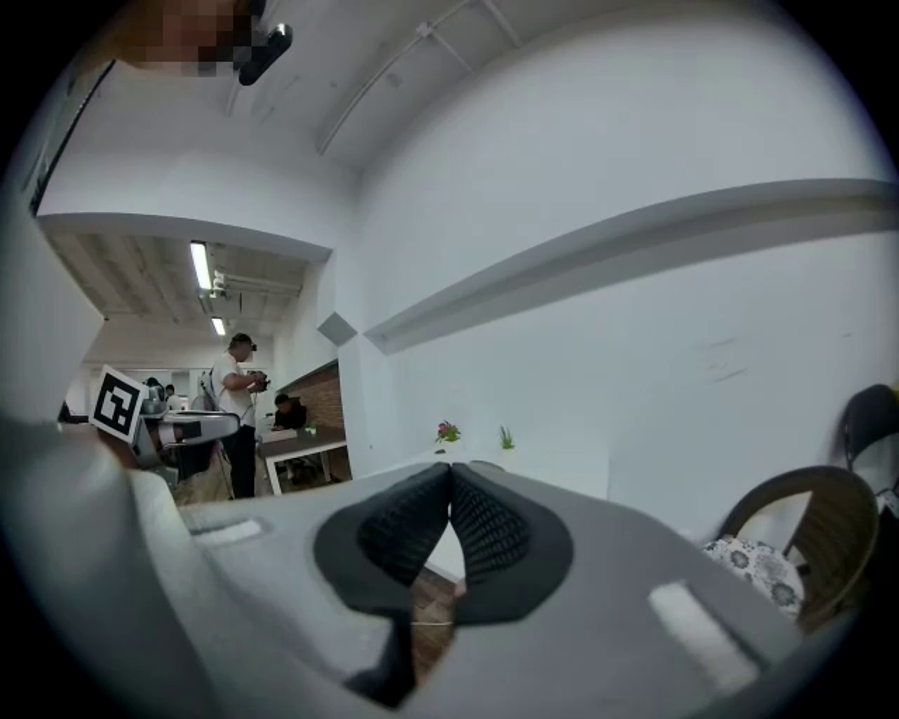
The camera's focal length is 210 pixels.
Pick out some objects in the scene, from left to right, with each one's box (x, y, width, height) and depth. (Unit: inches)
- white desk: [261, 428, 86, 68], 59.3 in
- small green plant: [435, 420, 26, 22], 37.9 in

